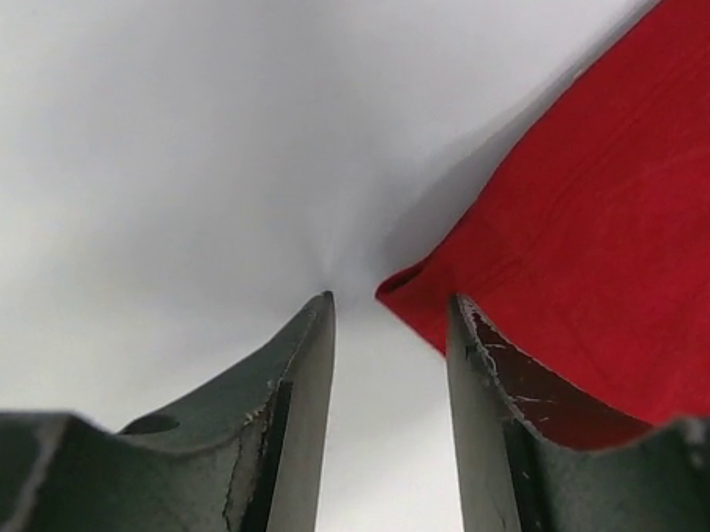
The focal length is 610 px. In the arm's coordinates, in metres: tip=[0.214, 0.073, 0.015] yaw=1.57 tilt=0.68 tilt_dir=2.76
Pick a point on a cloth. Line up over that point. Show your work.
Cloth: pixel (671, 169)
Going straight down, the gripper lands at: (384, 301)
Gap right in the picture ~ 0.081 m
Gap up in the picture ~ 0.029 m
Picture right, in the arm's axes = (cos(yaw), sin(yaw)) = (cos(1.57), sin(1.57)) = (0.001, 1.000)
Picture up, in the arm's axes = (-sin(yaw), cos(yaw)) = (-1.000, 0.001)
Move = gap right * picture right + gap up * picture up = 0.081 * (0.001, 1.000) + 0.029 * (-1.000, 0.001) = (-0.029, 0.081) m
Goal = tip + move = (0.214, 0.073) + (-0.029, 0.081) = (0.185, 0.154) m
Length of the move = sqrt((-0.029)**2 + 0.081**2) = 0.086 m
Lined up to begin with (within 0.02 m)? 0.086 >= 0.02, so no
